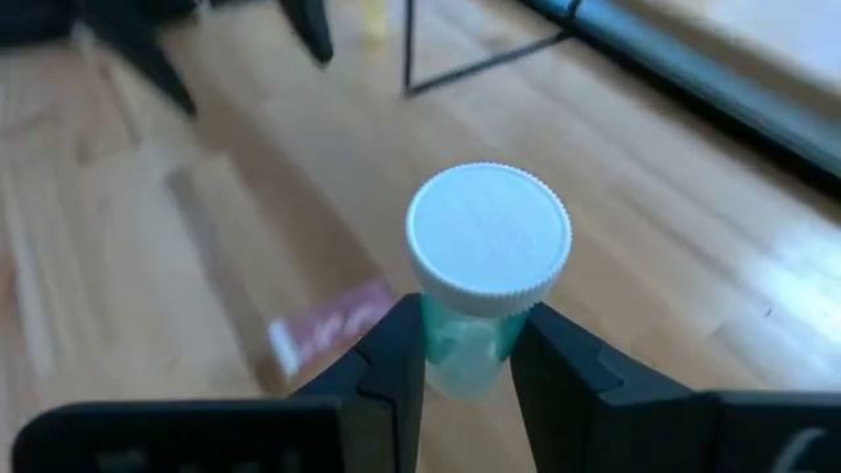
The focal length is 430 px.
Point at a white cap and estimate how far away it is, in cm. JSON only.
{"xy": [489, 229], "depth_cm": 6.7}
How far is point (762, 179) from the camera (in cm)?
33.2
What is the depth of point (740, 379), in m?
0.23
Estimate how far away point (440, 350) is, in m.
0.09
